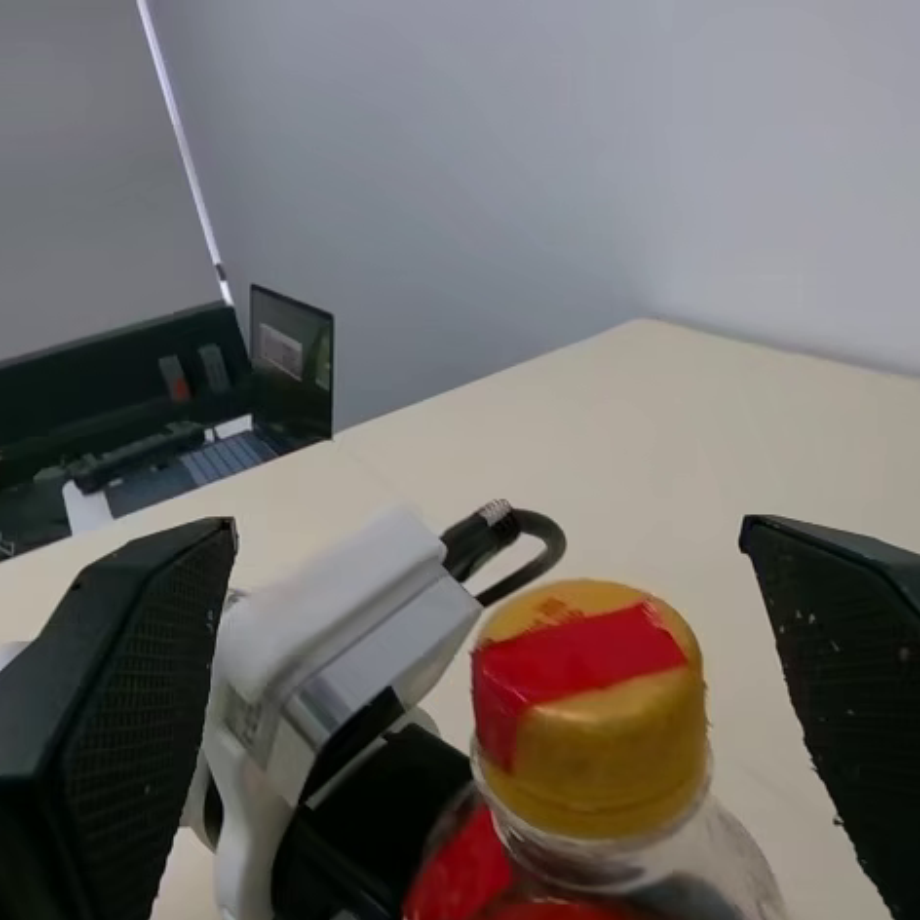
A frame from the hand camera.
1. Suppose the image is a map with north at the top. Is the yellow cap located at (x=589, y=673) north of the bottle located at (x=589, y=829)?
yes
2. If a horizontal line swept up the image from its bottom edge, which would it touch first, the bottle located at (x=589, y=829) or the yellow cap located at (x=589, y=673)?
the bottle
